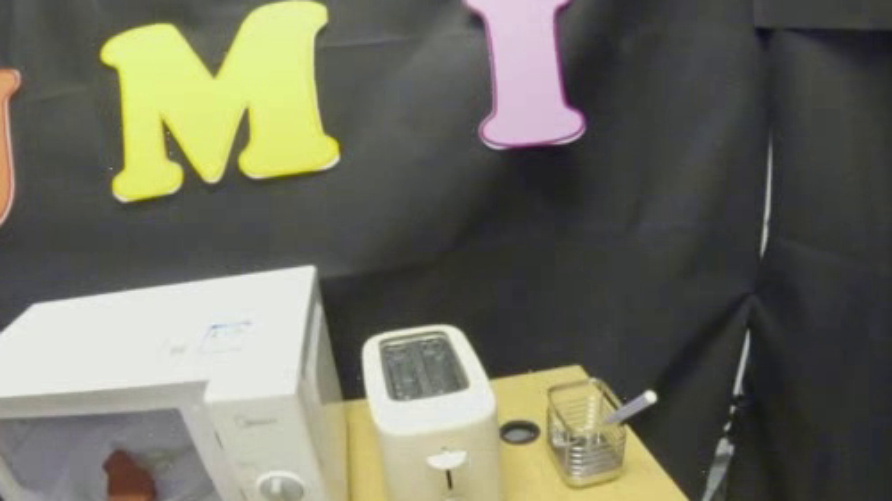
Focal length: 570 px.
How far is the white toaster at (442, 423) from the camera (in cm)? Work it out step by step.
Physical size ≈ 12.1 cm
Endpoints: (377, 437), (496, 412)
Size in the image = √((496 - 377)² + (437 - 412)²) = 122 px
Depth = focal length · physical size / size in the image = 570 · 12.1 / 122 = 56.5 cm
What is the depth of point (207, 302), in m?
0.625
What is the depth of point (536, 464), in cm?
70.1
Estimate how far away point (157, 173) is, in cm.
76.1
